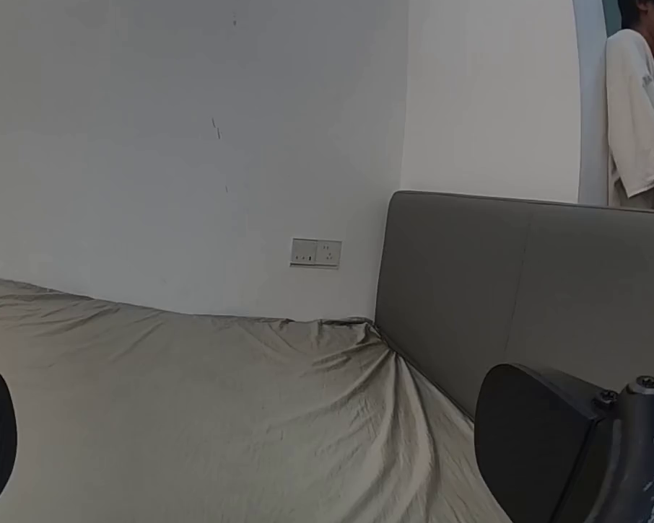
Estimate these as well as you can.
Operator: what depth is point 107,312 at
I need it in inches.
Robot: ~48 in
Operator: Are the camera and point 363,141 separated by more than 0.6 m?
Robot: yes
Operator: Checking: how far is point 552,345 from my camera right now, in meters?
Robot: ~0.67 m
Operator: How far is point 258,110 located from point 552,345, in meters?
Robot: ~1.12 m
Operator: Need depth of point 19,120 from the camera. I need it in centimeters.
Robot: ~109 cm
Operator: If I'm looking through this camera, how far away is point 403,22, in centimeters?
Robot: ~137 cm
